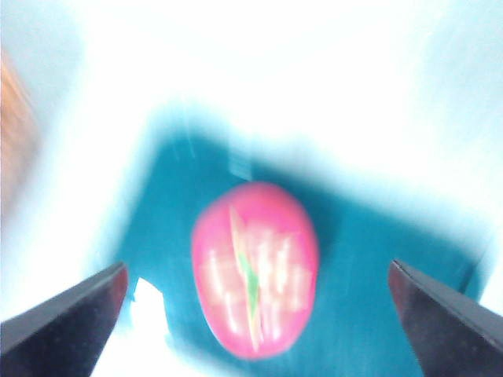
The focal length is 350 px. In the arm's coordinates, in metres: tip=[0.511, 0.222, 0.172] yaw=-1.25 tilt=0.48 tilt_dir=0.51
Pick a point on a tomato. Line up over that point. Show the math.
Tomato: at (256, 268)
Spot straight below the gripper: (271, 254)
Error right in the picture ≈ -0.008 m
Error up in the picture ≈ -0.007 m
Picture right, in the arm's axes = (cos(yaw), sin(yaw)) = (cos(-1.25), sin(-1.25)) = (0.315, -0.949)
Picture up, in the arm's axes = (-sin(yaw), cos(yaw)) = (0.949, 0.315)
Move = error right * picture right + error up * picture up = -0.008 * (0.315, -0.949) + (-0.007) * (0.949, 0.315) = (-0.009, 0.005) m
New position = tip + move = (0.511, 0.222) + (-0.009, 0.005) = (0.502, 0.227) m
Distance to move = sqrt((-0.009)^2 + 0.005^2) = 0.010 m
Lined up before the move (within 0.02 m)? 0.010 < 0.02, so yes
